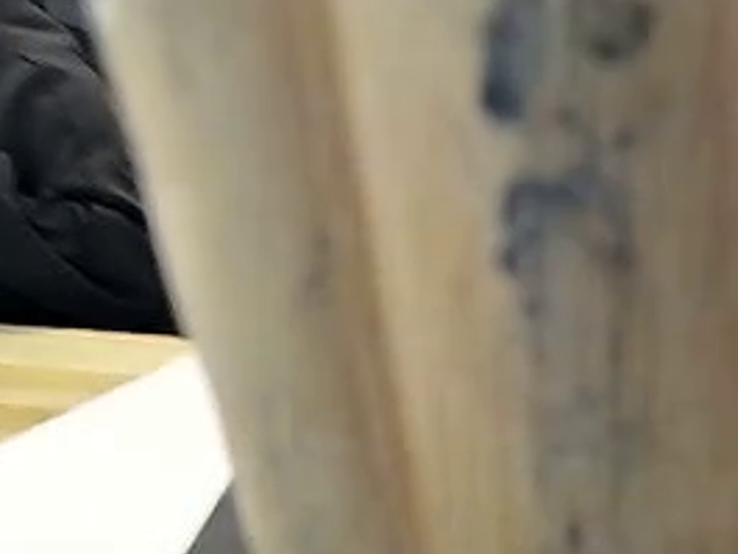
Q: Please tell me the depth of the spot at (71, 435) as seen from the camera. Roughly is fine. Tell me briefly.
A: Looks like 22 inches.
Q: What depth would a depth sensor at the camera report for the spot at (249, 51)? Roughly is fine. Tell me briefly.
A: Close to 2 inches.
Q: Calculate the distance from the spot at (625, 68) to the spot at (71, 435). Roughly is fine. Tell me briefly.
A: Approximately 22 inches.
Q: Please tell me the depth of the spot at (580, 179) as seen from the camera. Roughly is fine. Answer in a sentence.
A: The depth is 2 inches.
